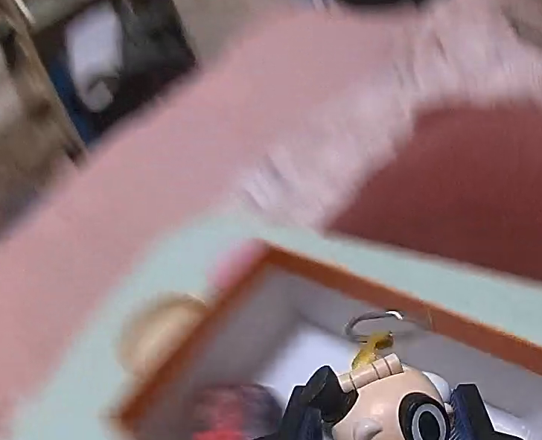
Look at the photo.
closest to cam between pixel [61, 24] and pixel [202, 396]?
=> pixel [202, 396]
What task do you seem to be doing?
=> Handling a small character figure at a box
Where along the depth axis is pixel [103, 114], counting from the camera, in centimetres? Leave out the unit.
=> 173.5
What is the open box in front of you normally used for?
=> It is normally used for holding and storing small items.
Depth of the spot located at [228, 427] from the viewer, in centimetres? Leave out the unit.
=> 21.7
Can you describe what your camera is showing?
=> A pale-faced toy figure with a big round eye is at the bottom by dark gripper fingers, over an open box with an orange-brown rim and white inside, with blurry pink, dark red and pale green surfaces beyond.
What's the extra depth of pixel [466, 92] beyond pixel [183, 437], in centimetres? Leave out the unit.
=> 45.4
